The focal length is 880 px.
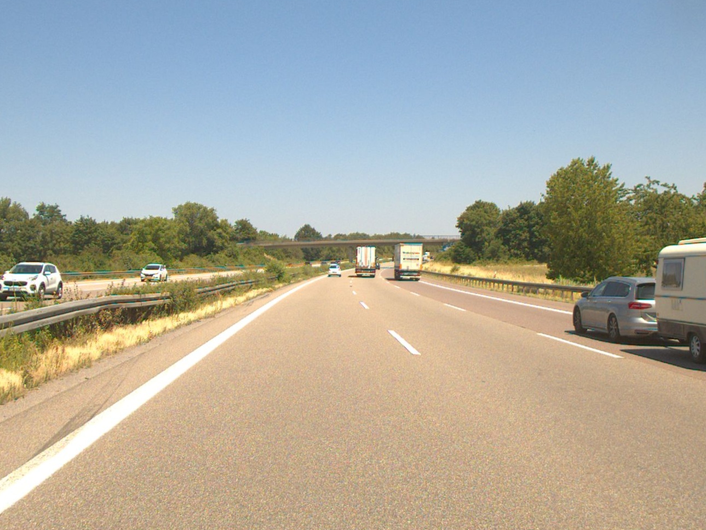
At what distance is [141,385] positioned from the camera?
11.4 m

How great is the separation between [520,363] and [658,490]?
856 cm

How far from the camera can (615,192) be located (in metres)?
60.1

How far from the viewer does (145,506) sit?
18.9 feet

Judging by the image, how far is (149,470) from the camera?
6715 mm

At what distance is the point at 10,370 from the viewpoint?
12300mm

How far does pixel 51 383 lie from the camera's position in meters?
11.8

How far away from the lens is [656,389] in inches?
467

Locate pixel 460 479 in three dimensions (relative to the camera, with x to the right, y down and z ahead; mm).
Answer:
(790, 1495, 6493)

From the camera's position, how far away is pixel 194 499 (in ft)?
19.1

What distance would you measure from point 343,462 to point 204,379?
5.47m

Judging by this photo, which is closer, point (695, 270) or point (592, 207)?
point (695, 270)

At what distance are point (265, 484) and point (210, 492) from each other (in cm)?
42

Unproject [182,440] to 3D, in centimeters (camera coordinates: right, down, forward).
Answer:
(-151, 148, 781)

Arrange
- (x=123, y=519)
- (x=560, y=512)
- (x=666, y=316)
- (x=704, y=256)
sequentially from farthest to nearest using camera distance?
(x=666, y=316), (x=704, y=256), (x=560, y=512), (x=123, y=519)

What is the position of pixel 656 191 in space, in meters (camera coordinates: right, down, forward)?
(23.02, -5.28, 67.33)

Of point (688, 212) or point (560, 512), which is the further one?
point (688, 212)

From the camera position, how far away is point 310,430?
854 cm

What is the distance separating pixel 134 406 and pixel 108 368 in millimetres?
4154

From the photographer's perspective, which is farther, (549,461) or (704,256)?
(704,256)

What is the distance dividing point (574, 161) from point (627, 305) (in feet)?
136

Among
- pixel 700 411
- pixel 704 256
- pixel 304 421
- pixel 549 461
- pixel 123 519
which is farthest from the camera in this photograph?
pixel 704 256

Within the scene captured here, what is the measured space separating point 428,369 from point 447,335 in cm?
714
